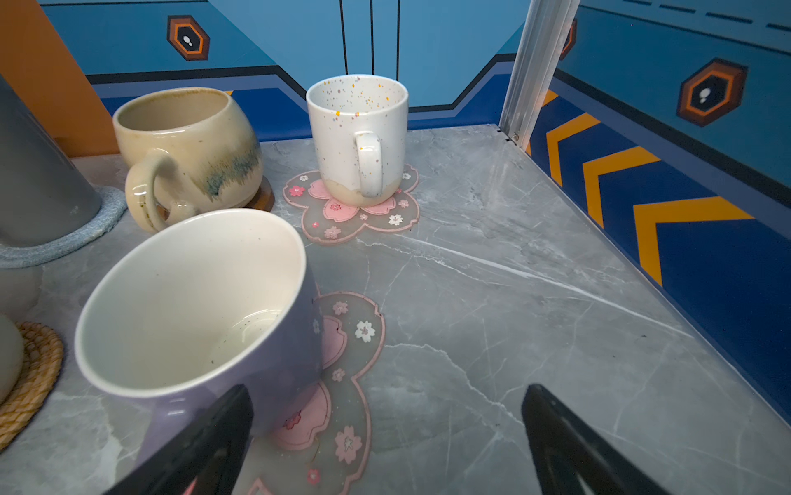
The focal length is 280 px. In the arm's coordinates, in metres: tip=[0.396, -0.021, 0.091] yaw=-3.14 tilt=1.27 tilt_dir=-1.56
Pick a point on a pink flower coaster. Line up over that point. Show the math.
Pink flower coaster: pixel (342, 223)
Spot straight below the gripper: (388, 456)
Error right in the image ≈ -0.047 m
Error up in the image ≈ 0.174 m
Image right, in the arm's axes = (cos(yaw), sin(yaw)) = (cos(-3.14), sin(-3.14)) = (-1.000, -0.002)
Image up, in the arm's axes = (-sin(yaw), cos(yaw)) = (0.002, -1.000)
Move = error right × image right + error up × image up = -0.047 × (-1.000, -0.002) + 0.174 × (0.002, -1.000) = (0.047, -0.174) m
New position = tip + move = (0.396, -0.021) + (0.047, -0.174) = (0.443, -0.195) m
Length of the move = √(0.047² + (-0.174)²) = 0.180 m
Already lined up (within 0.02 m)? 0.180 ≥ 0.02, so no
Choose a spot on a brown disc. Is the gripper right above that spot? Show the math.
Brown disc: pixel (264, 199)
Spot straight below the gripper: (388, 456)
Error right in the image ≈ -0.129 m
Error up in the image ≈ 0.197 m
Image right, in the arm's axes = (cos(yaw), sin(yaw)) = (cos(-3.14), sin(-3.14)) = (-1.000, -0.002)
Image up, in the arm's axes = (-sin(yaw), cos(yaw)) = (0.002, -1.000)
Move = error right × image right + error up × image up = -0.129 × (-1.000, -0.002) + 0.197 × (0.002, -1.000) = (0.129, -0.197) m
New position = tip + move = (0.396, -0.021) + (0.129, -0.197) = (0.525, -0.218) m
Length of the move = √(0.129² + (-0.197)²) = 0.235 m
Lined up (within 0.02 m)? 0.235 ≥ 0.02, so no
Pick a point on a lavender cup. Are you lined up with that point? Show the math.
Lavender cup: pixel (192, 308)
Spot straight below the gripper: (388, 456)
Error right in the image ≈ -0.116 m
Error up in the image ≈ 0.057 m
Image right, in the arm's axes = (cos(yaw), sin(yaw)) = (cos(-3.14), sin(-3.14)) = (-1.000, -0.002)
Image up, in the arm's axes = (-sin(yaw), cos(yaw)) = (0.002, -1.000)
Move = error right × image right + error up × image up = -0.116 × (-1.000, -0.002) + 0.057 × (0.002, -1.000) = (0.116, -0.057) m
New position = tip + move = (0.396, -0.021) + (0.116, -0.057) = (0.512, -0.078) m
Length of the move = √(0.116² + (-0.057)²) = 0.129 m
Lined up (within 0.02 m)? 0.129 ≥ 0.02, so no
